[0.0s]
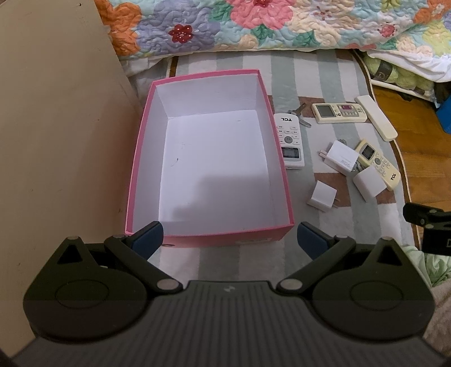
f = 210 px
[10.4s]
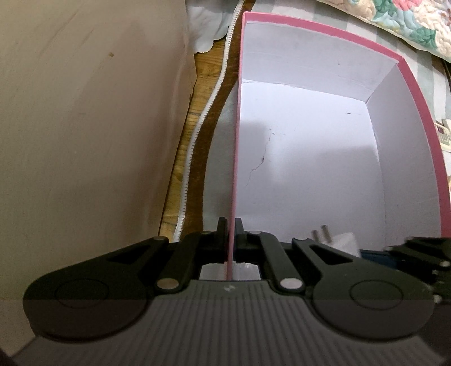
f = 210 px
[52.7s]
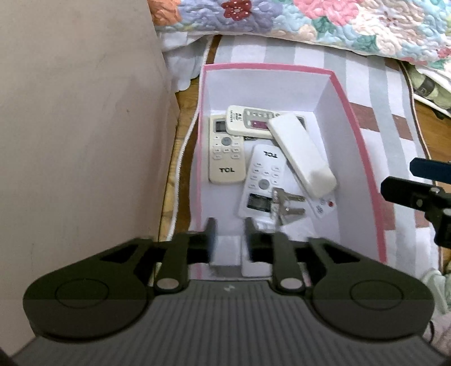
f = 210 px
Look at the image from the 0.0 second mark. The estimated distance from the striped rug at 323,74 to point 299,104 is 0.128m.
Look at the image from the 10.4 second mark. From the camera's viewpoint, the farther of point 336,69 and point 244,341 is point 336,69.
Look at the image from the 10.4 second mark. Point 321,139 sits 0.244m from the camera.
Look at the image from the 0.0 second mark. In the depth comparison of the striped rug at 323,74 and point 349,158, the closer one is point 349,158.
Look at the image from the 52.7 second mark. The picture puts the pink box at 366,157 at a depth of 0.218m.
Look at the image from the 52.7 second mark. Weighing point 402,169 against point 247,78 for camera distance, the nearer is point 247,78.
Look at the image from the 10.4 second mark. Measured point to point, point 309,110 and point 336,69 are 0.067m apart.
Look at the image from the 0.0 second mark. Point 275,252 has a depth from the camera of 0.314m.
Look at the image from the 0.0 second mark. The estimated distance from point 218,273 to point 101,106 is 0.313m.
